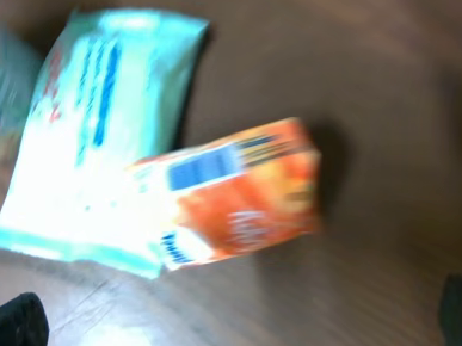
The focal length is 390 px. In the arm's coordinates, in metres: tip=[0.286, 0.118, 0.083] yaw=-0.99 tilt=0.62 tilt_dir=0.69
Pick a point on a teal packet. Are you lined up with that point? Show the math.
Teal packet: at (115, 73)
Going straight down, the gripper lands at: (249, 285)
Error right in the picture ~ -0.061 m
Error up in the picture ~ 0.097 m
Picture right, in the arm's axes = (cos(yaw), sin(yaw)) = (cos(-0.99), sin(-0.99)) = (0.549, -0.836)
Picture up, in the arm's axes = (-sin(yaw), cos(yaw)) = (0.836, 0.549)
Move = error right * picture right + error up * picture up = -0.061 * (0.549, -0.836) + 0.097 * (0.836, 0.549) = (0.048, 0.104) m
Target = tip + move = (0.286, 0.118) + (0.048, 0.104) = (0.334, 0.222) m
Length of the move = sqrt(0.048**2 + 0.104**2) = 0.115 m
Lined up (within 0.02 m)? 0.115 >= 0.02, so no
